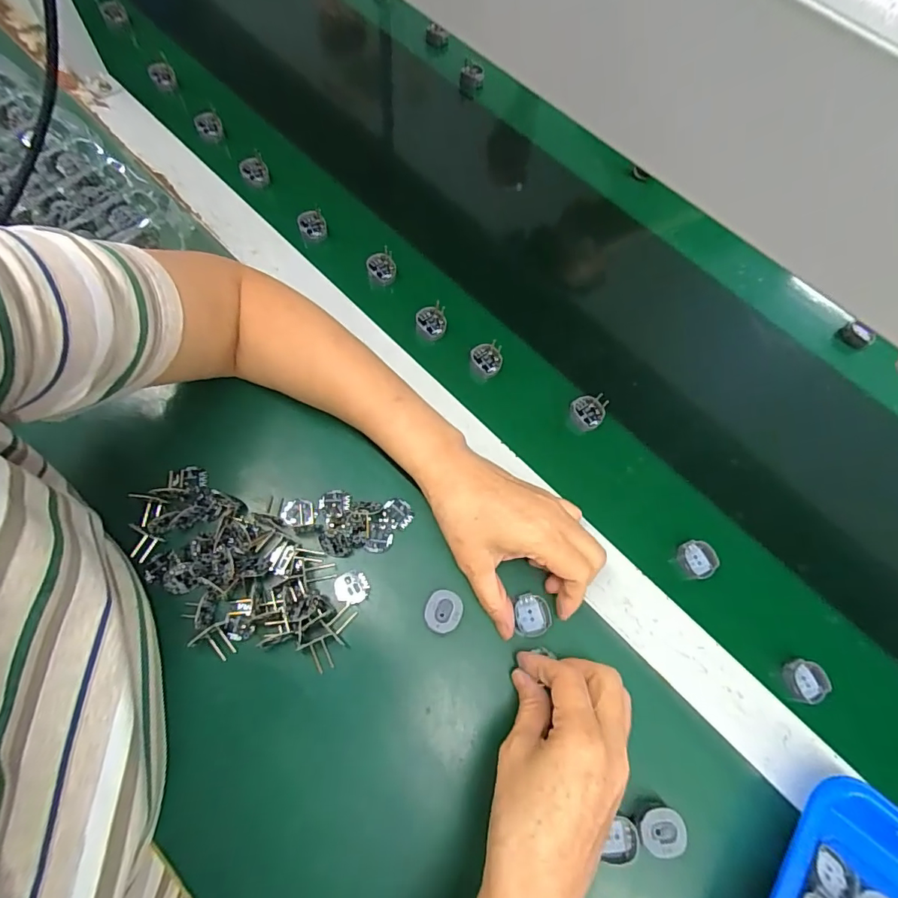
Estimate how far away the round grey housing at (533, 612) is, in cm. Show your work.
Edges: (531, 592), (531, 637)
Actual span ≈ 3.2 cm
Apparent span = 637 − 592 = 45 px
Focal length ≈ 480 px
Distance = focal length × actual span / apparent span = 480 × 3.2 / 45 = 34.1 cm
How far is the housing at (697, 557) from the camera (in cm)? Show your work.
Edges: (675, 560), (719, 560)
Actual span ≈ 3.6 cm
Apparent span = 719 − 675 = 44 px
Distance = focal length × actual span / apparent span = 480 × 3.6 / 44 = 39.3 cm
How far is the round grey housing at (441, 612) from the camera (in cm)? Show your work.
Edges: (443, 589), (443, 634)
Actual span ≈ 3.2 cm
Apparent span = 634 − 589 = 45 px
Distance = focal length × actual span / apparent span = 480 × 3.2 / 45 = 34.1 cm
